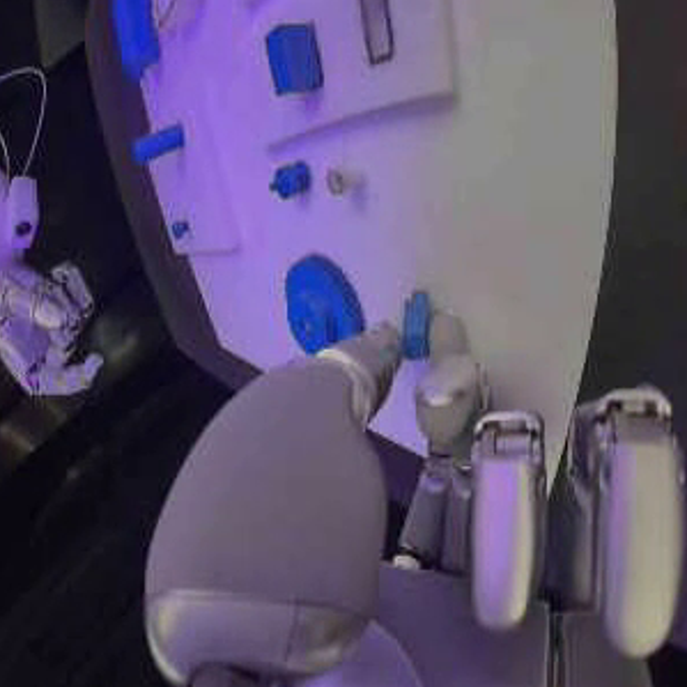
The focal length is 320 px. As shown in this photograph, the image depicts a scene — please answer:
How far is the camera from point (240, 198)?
0.217 metres

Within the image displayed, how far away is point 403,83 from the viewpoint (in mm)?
99

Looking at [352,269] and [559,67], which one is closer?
[559,67]

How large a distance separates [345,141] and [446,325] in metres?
0.083

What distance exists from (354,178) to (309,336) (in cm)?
8.1

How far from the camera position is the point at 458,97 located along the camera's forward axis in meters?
0.093

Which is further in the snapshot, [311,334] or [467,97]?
[311,334]

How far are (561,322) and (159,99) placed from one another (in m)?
0.360

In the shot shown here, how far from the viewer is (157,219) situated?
16.06 inches

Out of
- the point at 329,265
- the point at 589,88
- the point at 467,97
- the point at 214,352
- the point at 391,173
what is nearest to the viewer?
the point at 589,88

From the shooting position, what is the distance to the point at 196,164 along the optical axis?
8.80 inches

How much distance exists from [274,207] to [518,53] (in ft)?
0.510

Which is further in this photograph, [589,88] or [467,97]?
[467,97]

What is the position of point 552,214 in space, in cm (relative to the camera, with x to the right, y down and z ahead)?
(7.0, -3.8, 8.8)

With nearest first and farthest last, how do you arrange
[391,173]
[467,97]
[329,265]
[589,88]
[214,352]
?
1. [589,88]
2. [467,97]
3. [391,173]
4. [329,265]
5. [214,352]

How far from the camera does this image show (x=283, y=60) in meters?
0.108

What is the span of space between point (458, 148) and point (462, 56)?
27 mm

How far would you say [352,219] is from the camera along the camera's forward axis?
6.08 inches

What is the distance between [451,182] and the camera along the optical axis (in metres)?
0.110

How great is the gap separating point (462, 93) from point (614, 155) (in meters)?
0.053

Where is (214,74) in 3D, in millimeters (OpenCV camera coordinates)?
(-90, -146, 175)

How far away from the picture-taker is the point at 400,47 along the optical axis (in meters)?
0.093

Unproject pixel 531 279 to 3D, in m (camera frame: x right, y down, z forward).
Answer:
(0.071, -0.021, 0.103)
